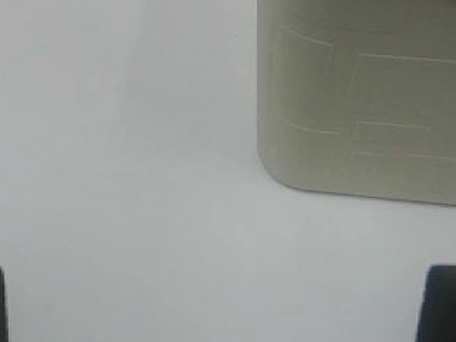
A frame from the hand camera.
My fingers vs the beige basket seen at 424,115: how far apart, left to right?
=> From here, 11 cm right.
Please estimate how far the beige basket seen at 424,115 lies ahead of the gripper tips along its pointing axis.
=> 22 cm.
